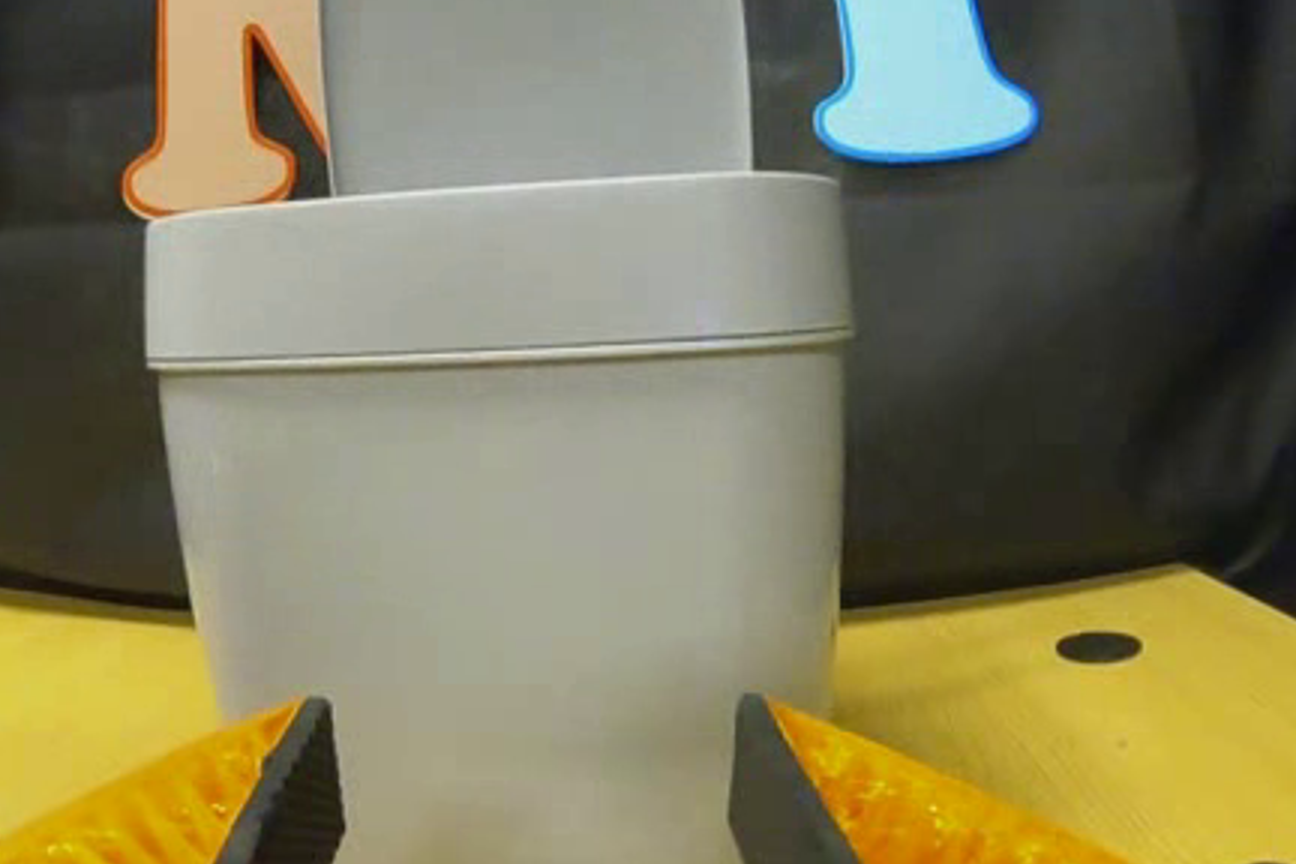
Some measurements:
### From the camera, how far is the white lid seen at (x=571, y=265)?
22.7 centimetres.

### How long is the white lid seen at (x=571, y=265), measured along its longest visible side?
18.3 centimetres.

